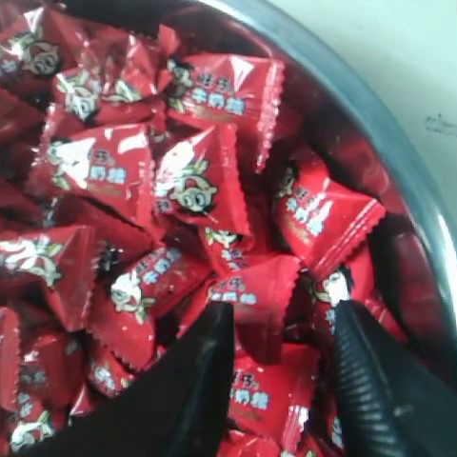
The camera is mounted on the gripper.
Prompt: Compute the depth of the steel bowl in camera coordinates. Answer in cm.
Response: 11.8 centimeters

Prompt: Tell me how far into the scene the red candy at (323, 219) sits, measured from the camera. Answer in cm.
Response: 13.2 centimeters

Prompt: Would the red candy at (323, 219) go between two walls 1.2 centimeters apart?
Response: No

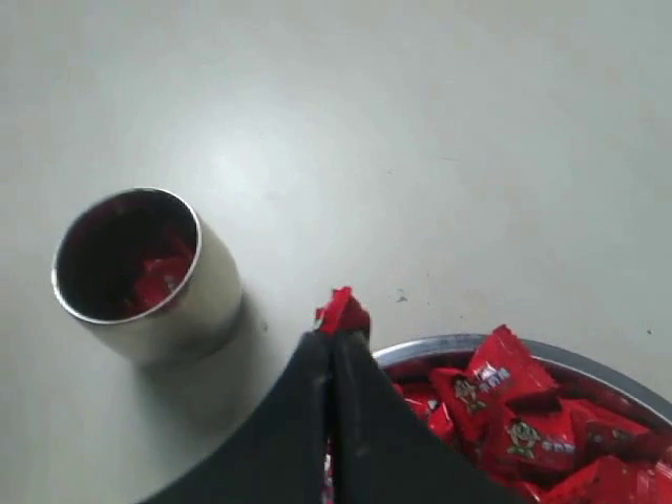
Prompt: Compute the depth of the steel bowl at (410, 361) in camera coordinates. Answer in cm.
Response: 23.4 centimeters

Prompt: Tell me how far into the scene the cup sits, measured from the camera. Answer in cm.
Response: 26.2 centimeters

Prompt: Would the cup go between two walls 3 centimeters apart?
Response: No

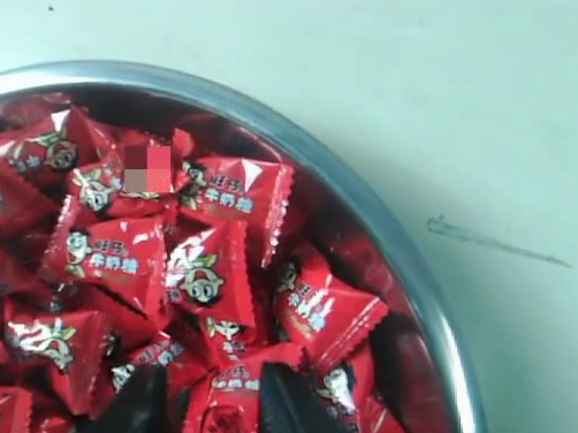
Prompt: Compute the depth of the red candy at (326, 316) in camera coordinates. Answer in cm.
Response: 16.4 centimeters

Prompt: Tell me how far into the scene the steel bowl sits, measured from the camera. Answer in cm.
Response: 15.0 centimeters

